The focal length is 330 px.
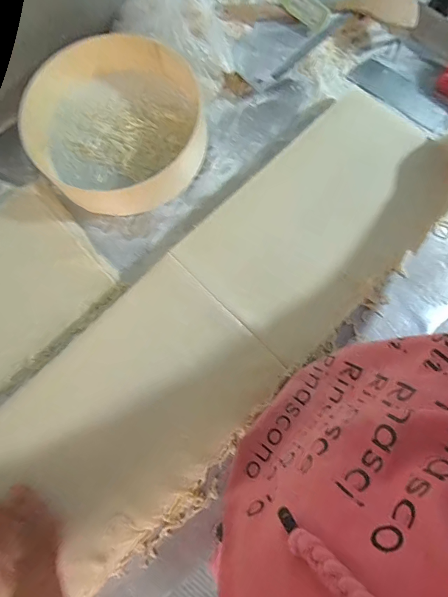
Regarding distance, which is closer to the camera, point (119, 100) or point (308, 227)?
point (308, 227)

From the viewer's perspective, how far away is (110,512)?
0.410 metres

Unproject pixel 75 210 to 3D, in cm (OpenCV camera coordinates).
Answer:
(-25.7, -15.2, 58.0)

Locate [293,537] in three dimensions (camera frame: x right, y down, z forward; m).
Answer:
(0.039, 0.132, 0.185)

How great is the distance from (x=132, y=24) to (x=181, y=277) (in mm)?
488

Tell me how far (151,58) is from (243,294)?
0.451 metres

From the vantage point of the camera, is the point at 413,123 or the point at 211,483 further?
the point at 413,123

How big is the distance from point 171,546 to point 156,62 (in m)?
0.763

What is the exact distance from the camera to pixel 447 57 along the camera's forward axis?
63.3 cm

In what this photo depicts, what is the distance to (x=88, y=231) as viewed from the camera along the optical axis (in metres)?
0.571

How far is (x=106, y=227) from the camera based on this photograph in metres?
0.574

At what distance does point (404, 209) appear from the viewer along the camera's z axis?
1.700 feet

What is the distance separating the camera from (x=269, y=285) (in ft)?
1.632

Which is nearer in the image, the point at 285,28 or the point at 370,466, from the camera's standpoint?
the point at 370,466

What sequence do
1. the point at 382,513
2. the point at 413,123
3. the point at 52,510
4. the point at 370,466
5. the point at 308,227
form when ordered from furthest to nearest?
the point at 413,123, the point at 308,227, the point at 52,510, the point at 370,466, the point at 382,513

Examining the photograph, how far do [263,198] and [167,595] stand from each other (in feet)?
1.852

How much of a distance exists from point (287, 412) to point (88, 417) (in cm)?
26.9

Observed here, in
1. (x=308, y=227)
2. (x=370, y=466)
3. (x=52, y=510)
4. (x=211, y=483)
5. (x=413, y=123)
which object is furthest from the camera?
(x=413, y=123)

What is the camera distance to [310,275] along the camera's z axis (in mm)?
503

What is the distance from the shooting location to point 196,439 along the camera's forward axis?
0.443 metres

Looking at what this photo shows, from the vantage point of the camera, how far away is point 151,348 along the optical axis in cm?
47.2

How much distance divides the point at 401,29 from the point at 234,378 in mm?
717

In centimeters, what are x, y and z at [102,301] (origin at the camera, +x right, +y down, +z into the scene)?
(-19.4, 0.5, 53.3)
